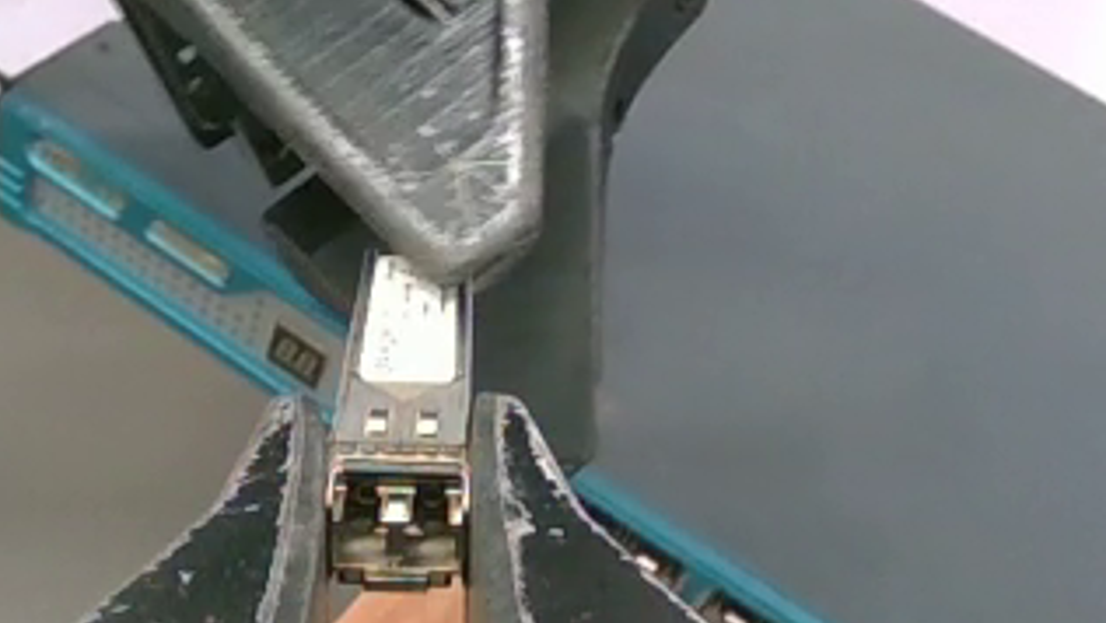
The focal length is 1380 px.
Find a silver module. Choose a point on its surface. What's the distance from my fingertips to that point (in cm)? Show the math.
Where the fingertips would meet: pixel (409, 439), depth ~ 14.9 cm
Silver module: pixel (400, 400), depth ~ 14.1 cm
Forward = object depth - fingertip depth = 14.1 - 14.9 = -0.8 cm
Right of the fingertips ~ -0.1 cm
Down from the fingertips ~ -0.5 cm
Total distance = sqrt(forward**2 + right**2 + down**2) = sqrt((-0.8)**2 + (-0.1)**2 + (-0.5)**2) = 0.9 cm
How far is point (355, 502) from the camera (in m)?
0.128
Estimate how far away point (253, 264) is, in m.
0.334
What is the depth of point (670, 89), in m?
0.431
